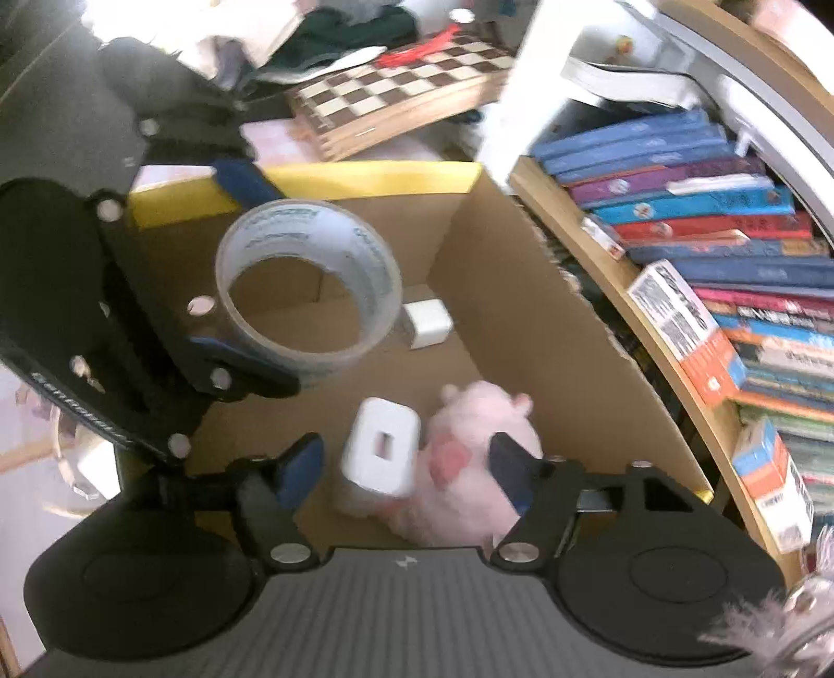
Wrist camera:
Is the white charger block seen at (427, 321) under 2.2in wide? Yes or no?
Yes.

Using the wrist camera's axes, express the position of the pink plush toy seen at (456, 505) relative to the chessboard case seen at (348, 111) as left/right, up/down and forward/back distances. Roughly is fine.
3in right, 13in down, 8in back.

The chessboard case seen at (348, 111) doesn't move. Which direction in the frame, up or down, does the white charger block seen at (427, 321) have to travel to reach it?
Up.

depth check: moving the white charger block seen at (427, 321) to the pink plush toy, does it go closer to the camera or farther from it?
Closer.

